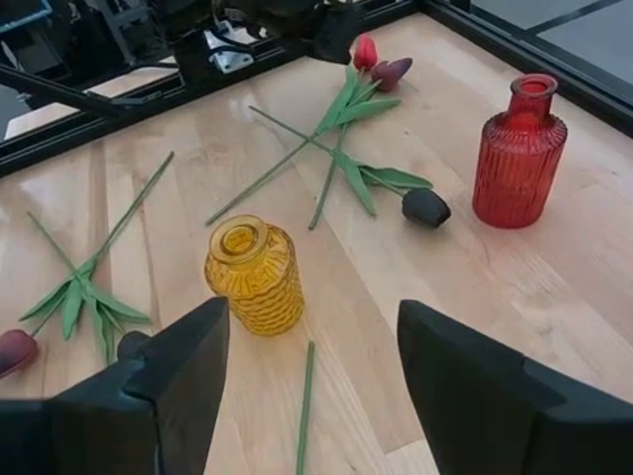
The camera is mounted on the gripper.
Would shifting the gripper slightly rightward, as seen by the camera, bring it nearer to the red vase at 518,151?
1. no
2. yes
Answer: 2. yes
To correct an aim that landed on the yellow ribbed vase at 252,276 when the red vase at 518,151 was the target, which way in the image should it move, left or right?
1. left
2. right
Answer: 2. right
Which of the yellow ribbed vase at 252,276 or the red vase at 518,151 leaves more empty space between itself and the top of the image?
1. the red vase
2. the yellow ribbed vase
Answer: 2. the yellow ribbed vase
If a waterline drawn on the image rose steadily from its bottom edge, which of the yellow ribbed vase at 252,276 or the red vase at 518,151 would it reach first?
1. the yellow ribbed vase
2. the red vase
Answer: 1. the yellow ribbed vase
